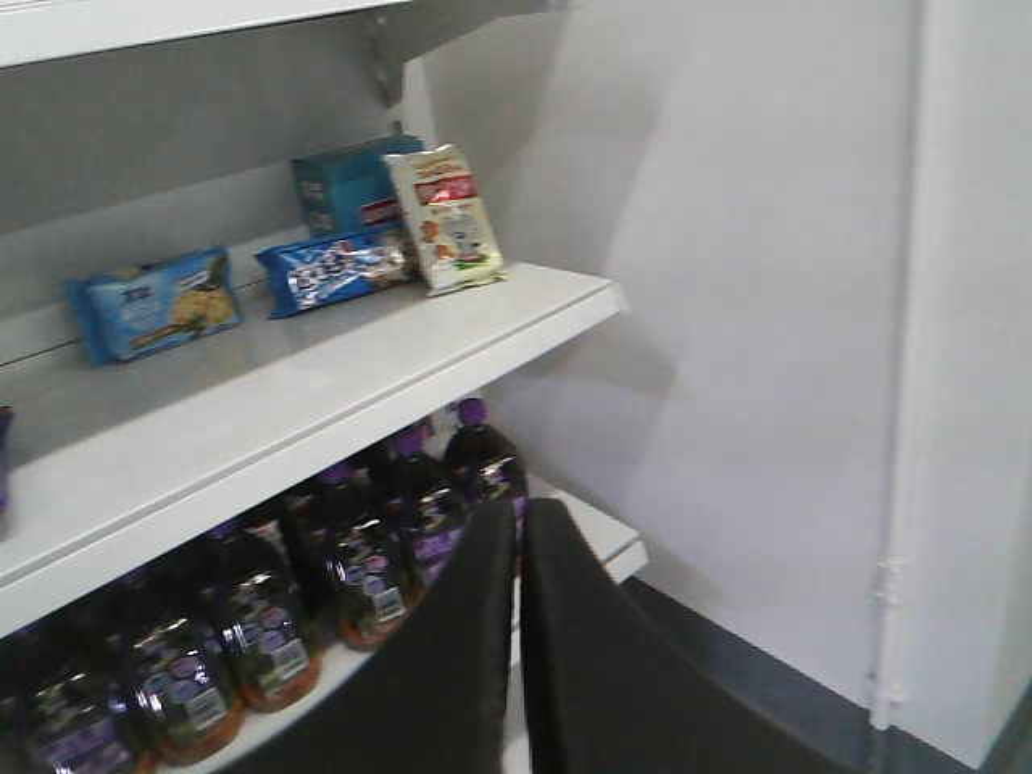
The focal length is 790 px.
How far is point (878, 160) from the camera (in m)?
0.752
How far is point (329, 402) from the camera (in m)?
0.661
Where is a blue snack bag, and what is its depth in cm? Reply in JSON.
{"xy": [328, 270], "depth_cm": 86.8}
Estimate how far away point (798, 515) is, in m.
1.003
